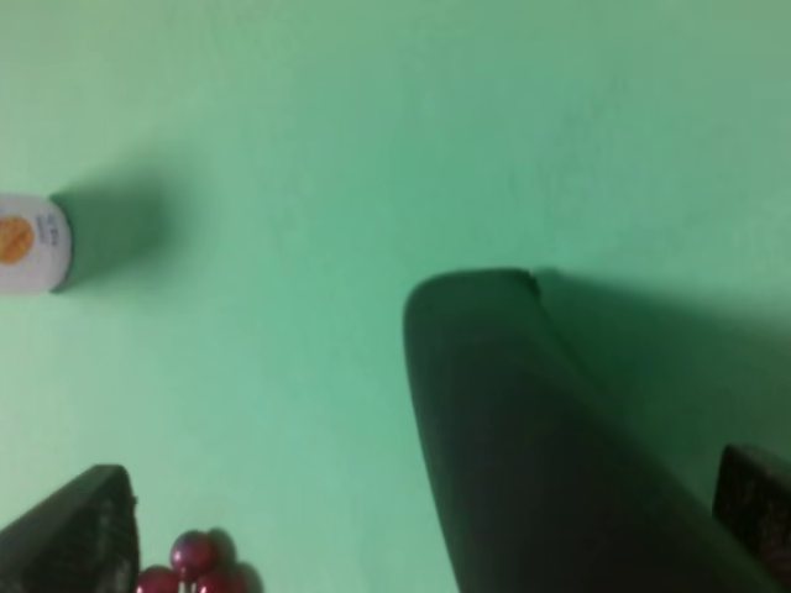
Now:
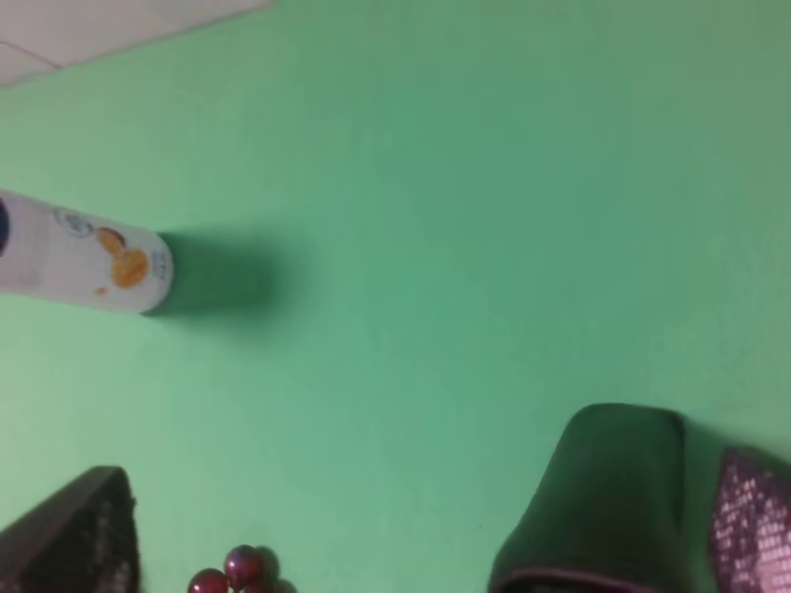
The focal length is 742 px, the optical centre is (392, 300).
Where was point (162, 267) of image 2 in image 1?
[52, 232]
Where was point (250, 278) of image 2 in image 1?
[145, 221]
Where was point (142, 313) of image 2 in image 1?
[51, 290]
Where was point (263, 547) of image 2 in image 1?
[216, 529]
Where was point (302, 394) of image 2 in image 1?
[222, 342]
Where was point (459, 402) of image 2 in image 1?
[390, 308]
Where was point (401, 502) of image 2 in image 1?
[348, 445]
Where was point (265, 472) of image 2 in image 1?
[202, 442]
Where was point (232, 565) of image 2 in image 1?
[178, 556]
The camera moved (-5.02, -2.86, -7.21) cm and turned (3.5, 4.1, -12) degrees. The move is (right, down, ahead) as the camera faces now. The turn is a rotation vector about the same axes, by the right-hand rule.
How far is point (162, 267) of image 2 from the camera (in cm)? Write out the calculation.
Match in image 1: (52, 232)
Lens distortion: small
With the camera's turn undone = (52, 232) rotated by (-3.5, -4.1, 12) degrees = (6, 199)
Disparity in x = 6 - 162 = -156 px
Pixels from centre = 6 - 392 = -386 px
Depth = (focal length * move right - pixels from centre * move ahead) / disparity = (742 * (-5.02) - (-386) * (-7.21)) / (-156) = (-3724.84 - 2783.06) / (-156) = -6507.9 / (-156) = 41.7 cm
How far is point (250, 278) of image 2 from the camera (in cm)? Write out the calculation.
Match in image 1: (145, 221)
Lens distortion: small
With the camera's turn undone = (145, 221) rotated by (-3.5, -4.1, 12) degrees = (105, 209)
Disparity in x = 105 - 250 = -145 px
Pixels from centre = 105 - 392 = -287 px
Depth = (focal length * move right - pixels from centre * move ahead) / disparity = (742 * (-5.02) - (-287) * (-7.21)) / (-145) = (-3724.84 - 2069.27) / (-145) = -5794.11 / (-145) = 40.0 cm
